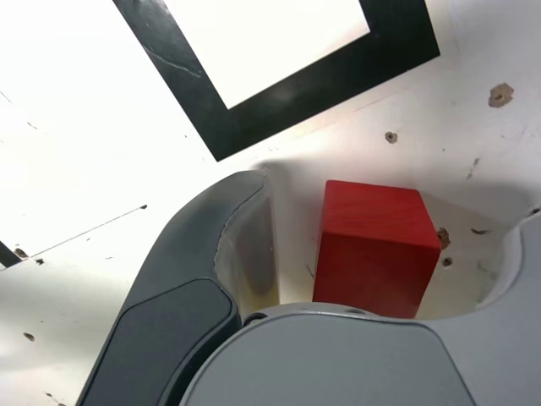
Input: Depth check: is the surface at <506, 27> in front of the surface at <453, 281> from the camera's point of view?
Output: Yes.
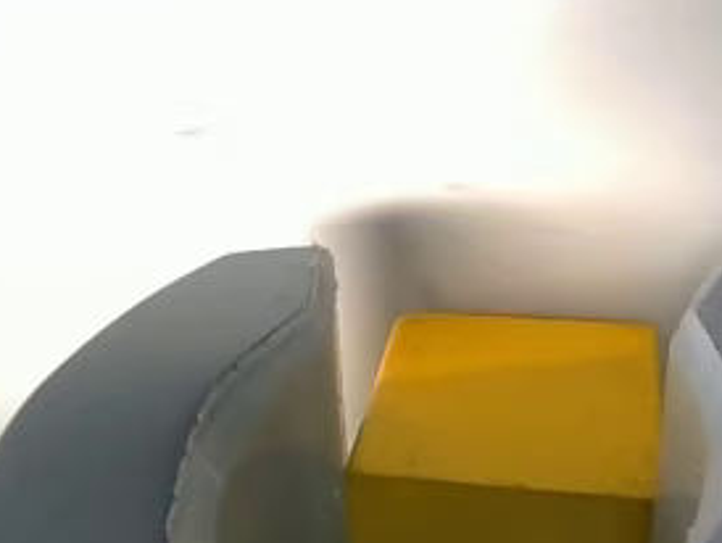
Input: Depth check: is the surface at <96, 159> in front of the yellow cube @ <507, 483> from the camera's point of view?
Output: No.
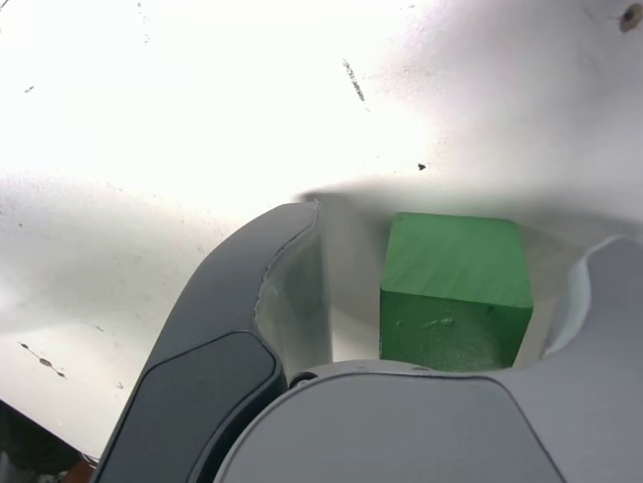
Input: Depth check: is the surface at <87, 222> in front of the green cube @ <457, 288> from the camera's point of view?
Output: No.
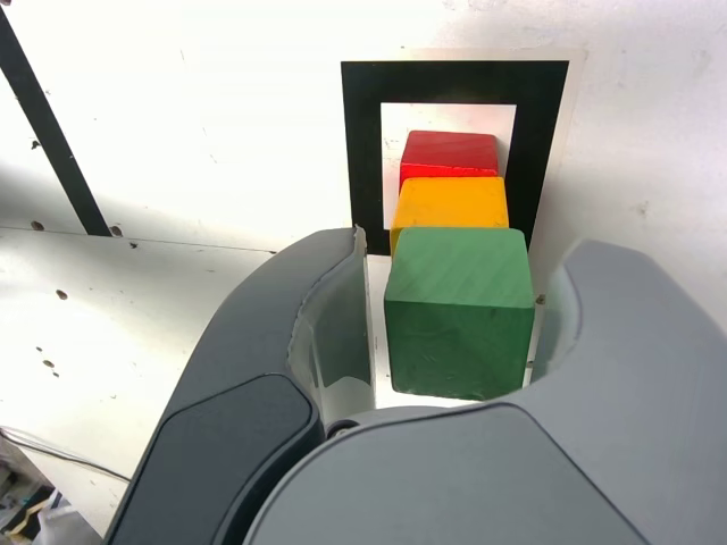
Input: Depth check: is the yellow cube @ <449, 203> in front of the surface at <457, 334> from the camera's point of view?
Output: No.
